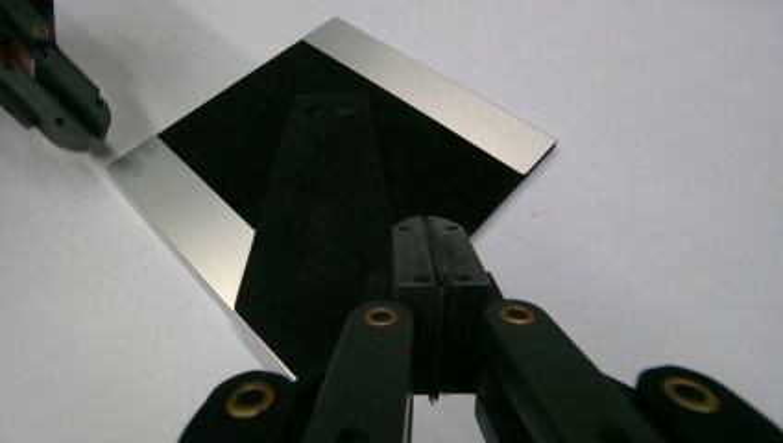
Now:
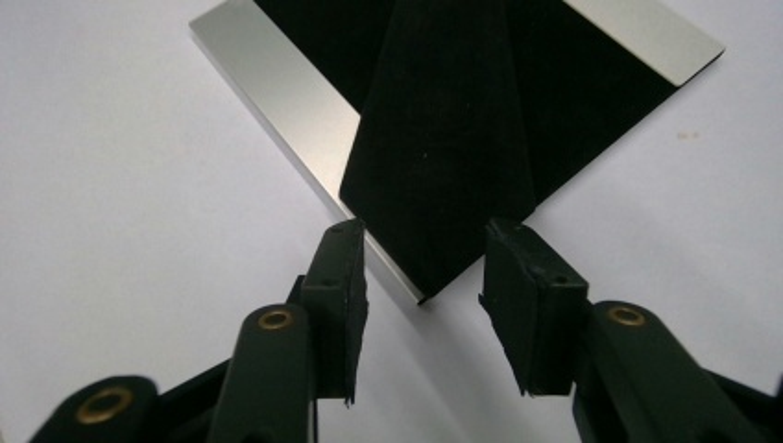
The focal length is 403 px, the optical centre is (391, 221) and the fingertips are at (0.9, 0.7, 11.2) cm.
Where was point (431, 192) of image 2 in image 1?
[317, 294]
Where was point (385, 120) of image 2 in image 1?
[275, 236]
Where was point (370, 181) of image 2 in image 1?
[262, 293]
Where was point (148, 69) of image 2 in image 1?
[65, 210]
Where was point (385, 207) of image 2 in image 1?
[275, 316]
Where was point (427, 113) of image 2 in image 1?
[310, 223]
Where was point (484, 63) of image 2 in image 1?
[359, 175]
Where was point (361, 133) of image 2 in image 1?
[254, 249]
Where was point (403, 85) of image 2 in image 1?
[289, 202]
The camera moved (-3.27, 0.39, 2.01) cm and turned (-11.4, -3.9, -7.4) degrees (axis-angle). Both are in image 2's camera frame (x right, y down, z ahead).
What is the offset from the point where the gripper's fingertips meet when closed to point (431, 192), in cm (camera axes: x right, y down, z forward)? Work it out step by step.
Same point in image 1: (317, 294)
Lens distortion: small
Without the rotation = (317, 294) rotated by (11.4, 3.9, 7.4) degrees = (342, 205)
Parallax in x = 342 - 431 = -89 px
Pixels from centre = 342 - 391 = -49 px
Depth = (focal length · move right - pixels from centre · move ahead) / parallax = (403 · (-3.27) - (-49) · 2.01) / (-89) = (-1317.81 - (-98.49)) / (-89) = -1219.32 / (-89) = 13.7 cm
Right of the camera = (x - centre x) · depth / focal length = (431 - 391) · 13.7 / 403 = 1.4 cm
Down from the camera = (y - centre y) · depth / focal length = (192 - 221) · 13.7 / 403 = -1.0 cm
From the fingertips = (right, down, depth) - fingertips = (1.4, -1.0, 13.7) - (0.9, 0.7, 11.2) = (0.5, -1.7, 2.5) cm
Between the fingers? no
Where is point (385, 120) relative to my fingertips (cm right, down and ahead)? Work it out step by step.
Same point in image 1: (275, 236)
Lens distortion: small
Without the rotation = (275, 236) rotated by (11.4, 3.9, 7.4) degrees = (307, 142)
Parallax in x = 307 - 385 = -78 px
Pixels from centre = 307 - 391 = -84 px
Depth = (focal length · move right - pixels from centre · move ahead) / parallax = (403 · (-3.27) - (-84) · 2.01) / (-78) = (-1317.81 - (-168.84)) / (-78) = -1148.97 / (-78) = 14.7 cm
Right of the camera = (x - centre x) · depth / focal length = (385 - 391) · 14.7 / 403 = -0.2 cm
Down from the camera = (y - centre y) · depth / focal length = (120 - 221) · 14.7 / 403 = -3.7 cm
From the fingertips = (right, down, depth) - fingertips = (-0.2, -3.7, 14.7) - (0.9, 0.7, 11.2) = (-1.1, -4.4, 3.5) cm
Between the fingers? no
